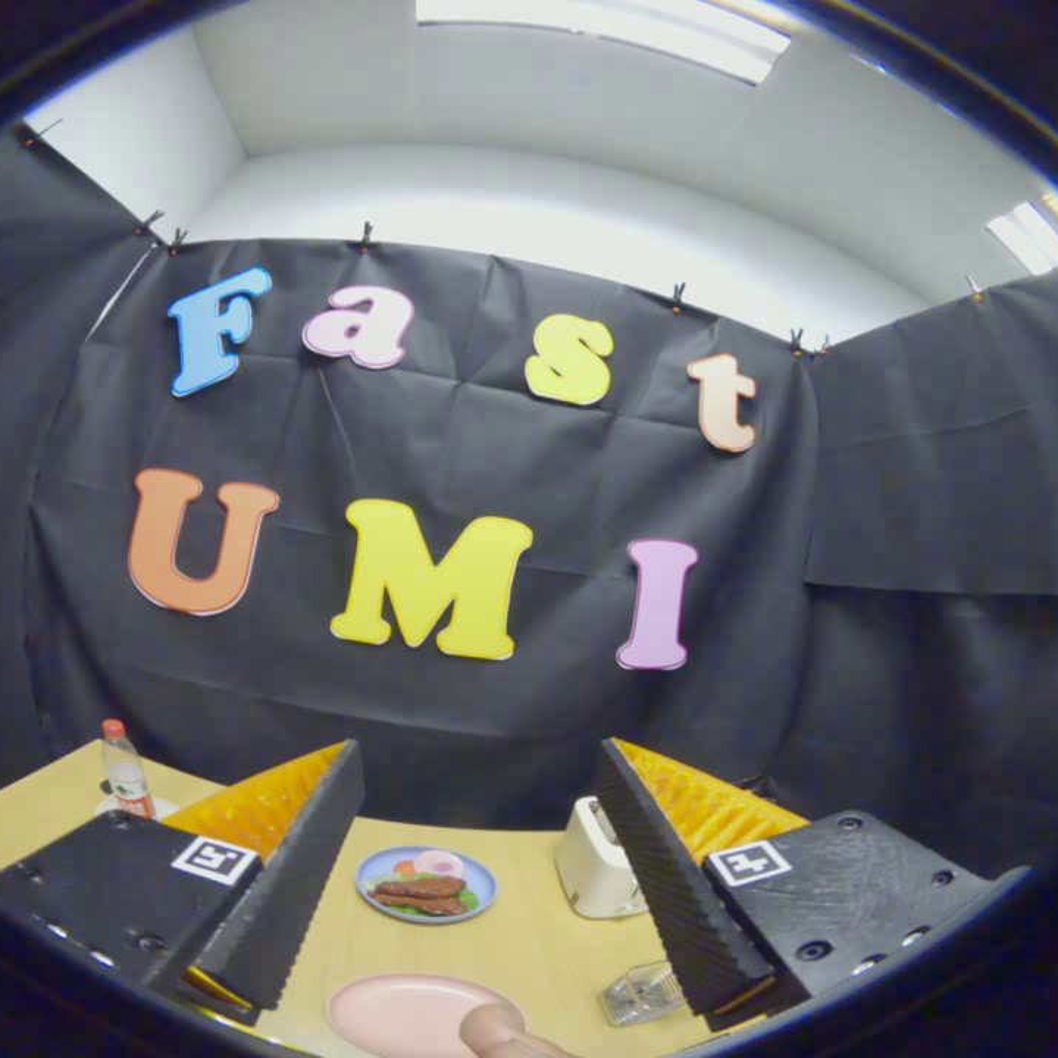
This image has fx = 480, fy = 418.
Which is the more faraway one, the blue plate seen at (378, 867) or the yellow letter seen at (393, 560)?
the yellow letter
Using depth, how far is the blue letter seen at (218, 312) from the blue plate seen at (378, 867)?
about 50.3 in
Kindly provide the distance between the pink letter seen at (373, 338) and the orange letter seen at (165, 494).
about 22.2 in
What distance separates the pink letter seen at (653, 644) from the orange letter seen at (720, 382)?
about 27.7 in
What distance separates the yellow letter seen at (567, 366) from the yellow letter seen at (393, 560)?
about 22.9 in
